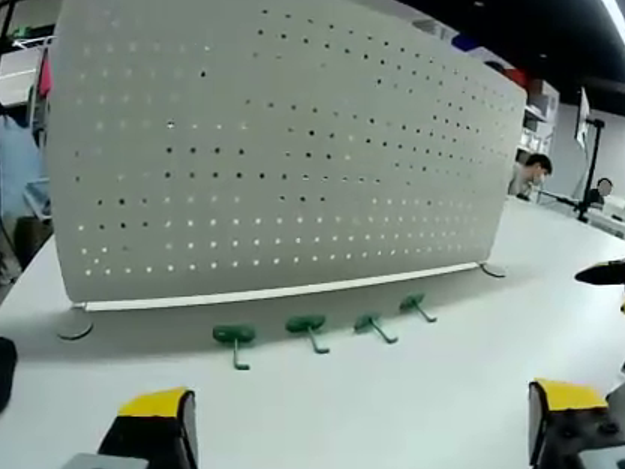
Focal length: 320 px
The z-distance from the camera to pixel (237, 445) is 8 in.
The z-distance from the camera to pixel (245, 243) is 14 in.
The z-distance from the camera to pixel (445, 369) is 11 in.
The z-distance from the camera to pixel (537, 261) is 25 in.
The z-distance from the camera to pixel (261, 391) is 10 in.
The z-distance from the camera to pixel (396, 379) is 11 in.
